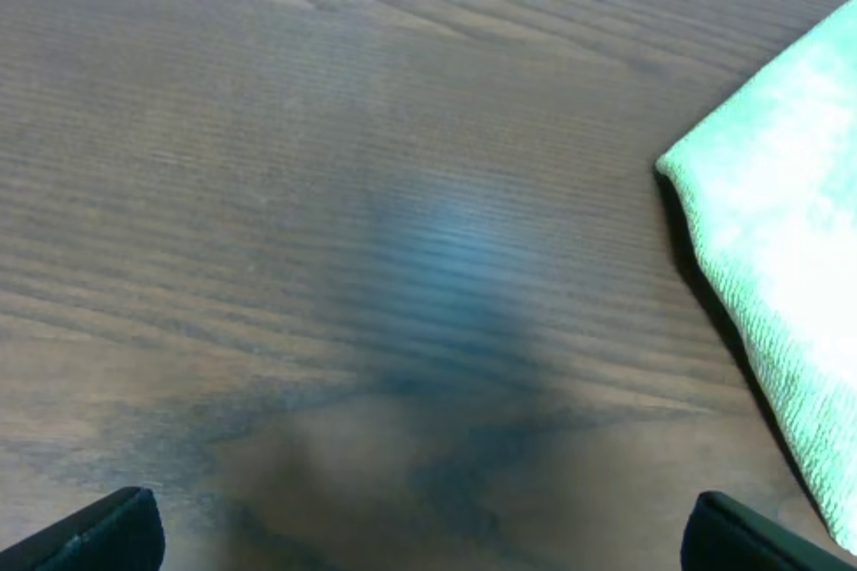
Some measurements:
How far are the gripper fingertips from the lime-green cloth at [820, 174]? around 10.8 inches
